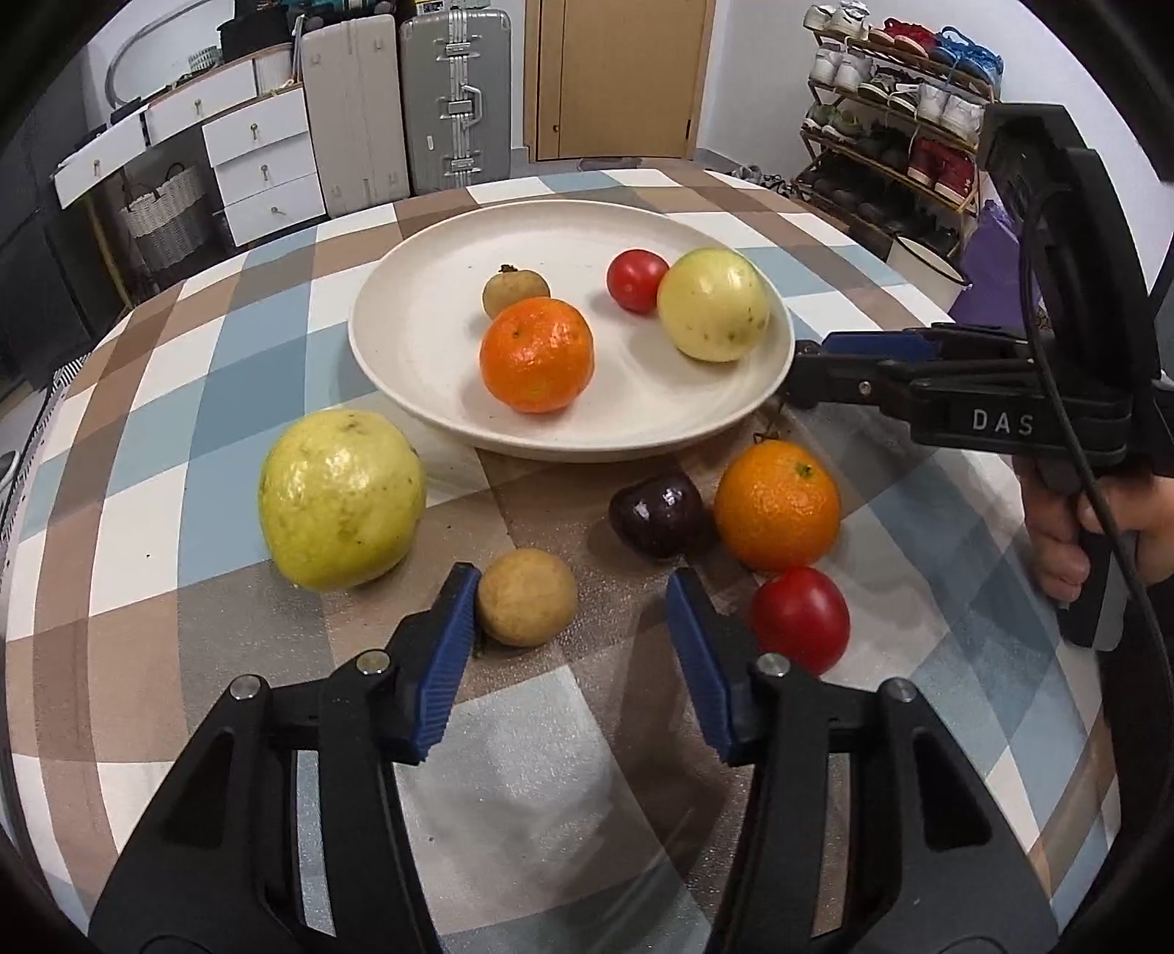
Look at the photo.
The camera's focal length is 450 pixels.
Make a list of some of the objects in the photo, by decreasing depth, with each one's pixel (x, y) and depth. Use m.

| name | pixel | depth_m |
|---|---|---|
| white drawer cabinet | [281, 207] | 1.078 |
| white drawer cabinet | [285, 161] | 0.963 |
| white bucket | [942, 282] | 0.776 |
| white plate | [417, 322] | 0.200 |
| red cherry tomato | [634, 277] | 0.193 |
| yellow-green round fruit | [511, 285] | 0.178 |
| yellow-green round fruit | [713, 304] | 0.158 |
| yellow-green round fruit | [524, 597] | 0.103 |
| red cherry tomato | [800, 615] | 0.099 |
| yellow-green round fruit | [342, 493] | 0.098 |

